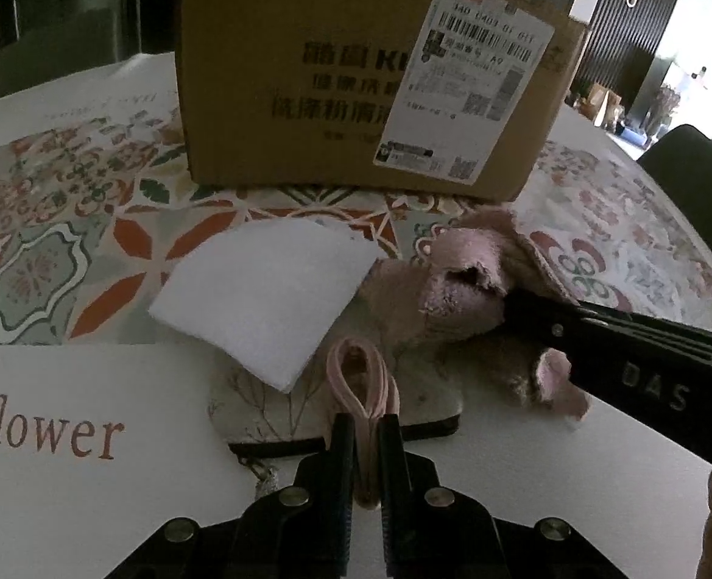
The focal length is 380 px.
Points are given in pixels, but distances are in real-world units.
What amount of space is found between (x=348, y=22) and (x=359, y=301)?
0.469 feet

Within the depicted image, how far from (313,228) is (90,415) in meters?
0.133

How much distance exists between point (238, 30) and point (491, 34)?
133 mm

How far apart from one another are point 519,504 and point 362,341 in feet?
0.316

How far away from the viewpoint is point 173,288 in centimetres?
14.7

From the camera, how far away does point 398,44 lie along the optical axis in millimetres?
168

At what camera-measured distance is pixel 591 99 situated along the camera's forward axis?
1868mm

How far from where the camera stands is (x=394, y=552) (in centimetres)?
5.7

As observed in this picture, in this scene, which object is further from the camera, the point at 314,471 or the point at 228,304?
the point at 228,304

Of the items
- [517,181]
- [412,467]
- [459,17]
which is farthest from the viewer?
[517,181]

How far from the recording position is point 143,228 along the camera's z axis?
0.200 m

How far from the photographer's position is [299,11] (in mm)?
148

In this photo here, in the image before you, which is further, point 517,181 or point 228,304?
point 517,181

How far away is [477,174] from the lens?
239 millimetres

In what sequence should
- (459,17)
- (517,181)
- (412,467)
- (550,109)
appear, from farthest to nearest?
1. (517,181)
2. (550,109)
3. (459,17)
4. (412,467)

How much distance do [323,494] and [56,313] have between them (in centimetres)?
17.6

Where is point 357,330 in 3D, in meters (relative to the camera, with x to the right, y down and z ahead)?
(0.001, 0.017, 0.157)

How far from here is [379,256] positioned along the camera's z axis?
0.558ft

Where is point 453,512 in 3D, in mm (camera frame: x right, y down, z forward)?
(19, 43, 63)

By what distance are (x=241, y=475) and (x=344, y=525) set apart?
7.4cm

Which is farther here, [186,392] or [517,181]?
[517,181]

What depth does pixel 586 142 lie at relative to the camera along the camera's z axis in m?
0.448

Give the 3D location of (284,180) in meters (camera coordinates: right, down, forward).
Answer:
(-0.046, -0.070, 0.230)
